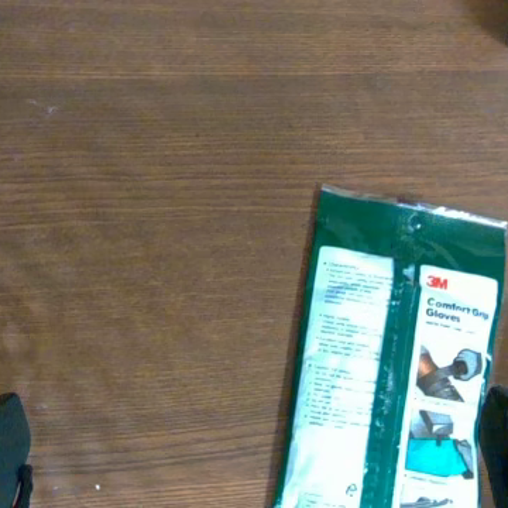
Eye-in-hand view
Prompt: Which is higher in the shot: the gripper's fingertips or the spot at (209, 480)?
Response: the gripper's fingertips

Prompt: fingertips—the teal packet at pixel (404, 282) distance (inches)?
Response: approximately 9.5 inches

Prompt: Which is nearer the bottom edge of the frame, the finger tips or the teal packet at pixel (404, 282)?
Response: the finger tips

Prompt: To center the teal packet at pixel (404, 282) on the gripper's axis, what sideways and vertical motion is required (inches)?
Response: right by 4.0 inches and down by 3.3 inches

